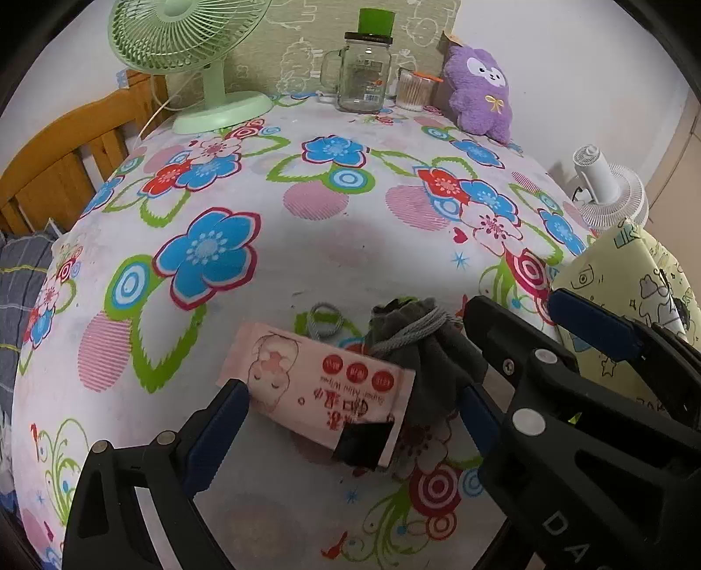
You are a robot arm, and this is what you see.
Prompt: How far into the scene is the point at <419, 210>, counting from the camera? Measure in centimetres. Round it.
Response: 21

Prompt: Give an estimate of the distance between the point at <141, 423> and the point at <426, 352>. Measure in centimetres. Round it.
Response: 15

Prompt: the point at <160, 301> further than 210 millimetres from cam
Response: no

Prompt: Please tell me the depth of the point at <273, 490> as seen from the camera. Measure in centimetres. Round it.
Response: 10

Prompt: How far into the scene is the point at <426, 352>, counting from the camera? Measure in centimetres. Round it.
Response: 11

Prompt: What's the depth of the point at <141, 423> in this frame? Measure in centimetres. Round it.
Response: 10

